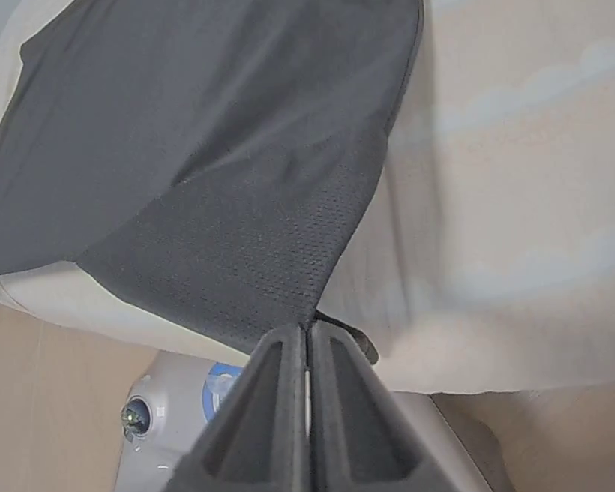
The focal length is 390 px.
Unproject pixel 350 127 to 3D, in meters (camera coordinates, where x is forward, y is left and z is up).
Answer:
(0.175, -0.021, 0.054)

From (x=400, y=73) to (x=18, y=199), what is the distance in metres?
0.422

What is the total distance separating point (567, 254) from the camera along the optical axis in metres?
0.141

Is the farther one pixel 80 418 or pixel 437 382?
pixel 80 418

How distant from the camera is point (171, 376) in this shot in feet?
1.478

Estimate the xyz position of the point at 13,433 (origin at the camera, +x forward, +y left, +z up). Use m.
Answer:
(1.133, 0.977, -0.711)

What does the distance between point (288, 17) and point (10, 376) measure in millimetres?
1573

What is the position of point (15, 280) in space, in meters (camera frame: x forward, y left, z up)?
(0.371, 0.314, -0.055)

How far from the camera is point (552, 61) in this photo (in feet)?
0.484

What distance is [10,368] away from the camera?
47.84 inches

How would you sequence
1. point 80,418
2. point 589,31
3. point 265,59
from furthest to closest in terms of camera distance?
point 80,418 → point 265,59 → point 589,31

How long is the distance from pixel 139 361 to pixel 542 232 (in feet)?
3.070

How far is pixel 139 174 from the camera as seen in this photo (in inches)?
10.45

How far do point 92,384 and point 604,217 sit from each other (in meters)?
1.126

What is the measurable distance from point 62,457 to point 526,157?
1.305 metres

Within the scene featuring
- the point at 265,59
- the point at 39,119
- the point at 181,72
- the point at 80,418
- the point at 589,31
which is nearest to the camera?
the point at 589,31

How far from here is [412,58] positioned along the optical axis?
0.175m

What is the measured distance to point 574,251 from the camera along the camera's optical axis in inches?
5.50

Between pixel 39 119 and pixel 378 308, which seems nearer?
pixel 378 308

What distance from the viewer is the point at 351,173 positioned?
160mm

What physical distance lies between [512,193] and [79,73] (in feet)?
1.453

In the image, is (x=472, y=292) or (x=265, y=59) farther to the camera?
(x=265, y=59)

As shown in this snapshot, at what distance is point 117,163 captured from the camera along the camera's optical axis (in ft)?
0.935
